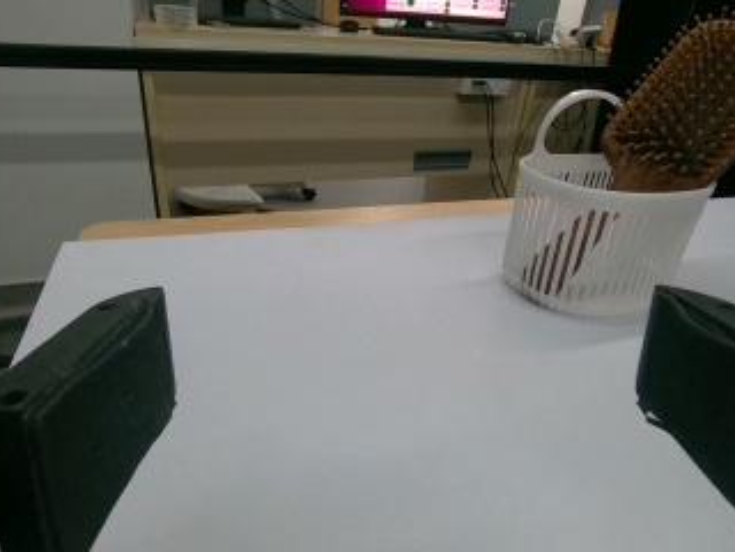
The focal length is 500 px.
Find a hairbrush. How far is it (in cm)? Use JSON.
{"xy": [733, 72], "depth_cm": 32.5}
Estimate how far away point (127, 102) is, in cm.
125.3
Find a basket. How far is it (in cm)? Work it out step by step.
Location: (598, 240)
Edge pixels: (520, 171), (683, 252)
Size in pixels = √((683 - 520)² + (252 - 171)²) = 182 px
True size ≈ 12.5 cm
Distance from the camera = focal length · true size / size in pixels = 500 · 12.5 / 182 = 34.3 cm
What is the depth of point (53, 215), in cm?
130.0
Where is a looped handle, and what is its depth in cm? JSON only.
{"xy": [577, 97], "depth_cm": 36.3}
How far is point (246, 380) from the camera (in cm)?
27.4
